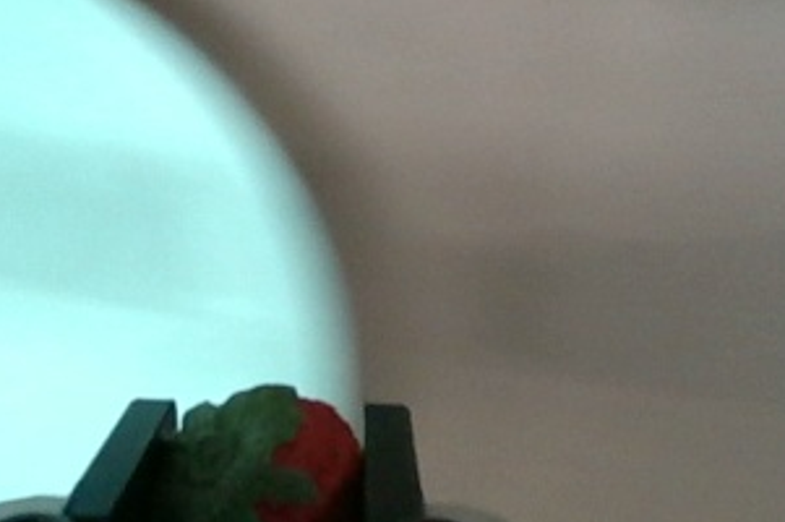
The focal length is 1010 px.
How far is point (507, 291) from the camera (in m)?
0.228
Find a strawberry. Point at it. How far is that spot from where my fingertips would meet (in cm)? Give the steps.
Where the fingertips would meet: at (262, 498), depth ≈ 16.4 cm
Strawberry: at (262, 468), depth ≈ 13.0 cm
Ahead = object depth - fingertip depth = 13.0 - 16.4 = -3.4 cm
Right of the fingertips ≈ 0.2 cm
Down from the fingertips ≈ -1.7 cm
Total distance = sqrt(ahead^2 + right^2 + down^2) = sqrt((-3.4)^2 + 0.2^2 + (-1.7)^2) = 3.8 cm
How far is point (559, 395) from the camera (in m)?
0.234
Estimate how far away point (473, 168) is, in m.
0.222
